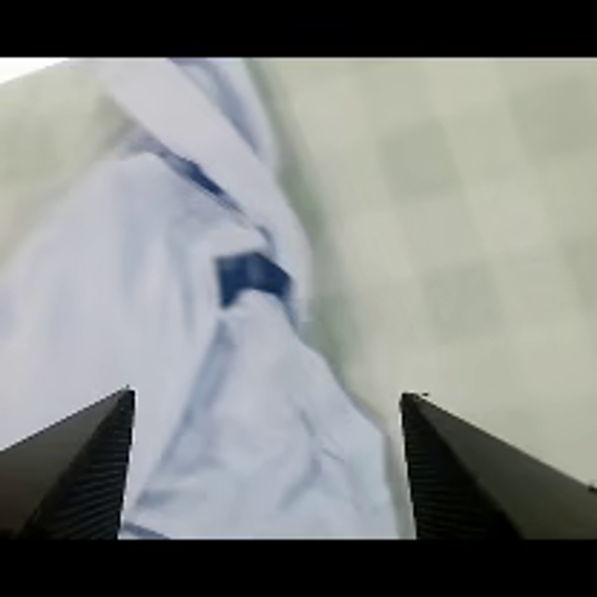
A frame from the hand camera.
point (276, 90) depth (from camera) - 41.9 centimetres
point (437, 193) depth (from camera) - 39.6 centimetres
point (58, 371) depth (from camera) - 42.3 centimetres
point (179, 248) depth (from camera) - 42.1 centimetres
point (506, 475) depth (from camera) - 8.7 centimetres
